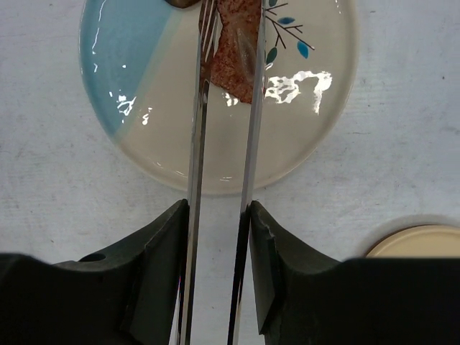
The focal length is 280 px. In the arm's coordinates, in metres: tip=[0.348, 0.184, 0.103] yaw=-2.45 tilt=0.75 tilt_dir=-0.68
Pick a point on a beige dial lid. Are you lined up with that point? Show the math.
Beige dial lid: pixel (427, 241)
Going straight down, the gripper lands at: (240, 182)
Offset right in the image ≈ 0.144 m
Offset up in the image ≈ -0.039 m
Image right, in the arm's axes = (cos(yaw), sin(yaw)) = (cos(-2.45), sin(-2.45)) = (-0.770, -0.638)
Image up, in the arm's axes = (-sin(yaw), cos(yaw)) = (0.638, -0.770)
Move = offset right · image right + offset up · image up = 0.144 · (-0.770, -0.638) + (-0.039) · (0.638, -0.770) = (-0.136, -0.062) m
Goal = tip + move = (0.348, 0.184) + (-0.136, -0.062) = (0.212, 0.122) m
Distance to move = √((-0.136)² + (-0.062)²) = 0.149 m
Lined up (within 0.02 m)? 0.149 ≥ 0.02, so no
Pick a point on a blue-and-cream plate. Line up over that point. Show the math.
Blue-and-cream plate: pixel (138, 43)
Going straight down, the gripper lands at: (240, 182)
Offset right in the image ≈ -0.081 m
Offset up in the image ≈ 0.107 m
Image right, in the arm's axes = (cos(yaw), sin(yaw)) = (cos(-2.45), sin(-2.45)) = (-0.770, -0.638)
Image up, in the arm's axes = (-sin(yaw), cos(yaw)) = (0.638, -0.770)
Move = offset right · image right + offset up · image up = -0.081 · (-0.770, -0.638) + 0.107 · (0.638, -0.770) = (0.131, -0.031) m
Goal = tip + move = (0.348, 0.184) + (0.131, -0.031) = (0.479, 0.153) m
Distance to move = √(0.131² + (-0.031)²) = 0.135 m
Lined up before moving (within 0.02 m)? 0.135 ≥ 0.02, so no
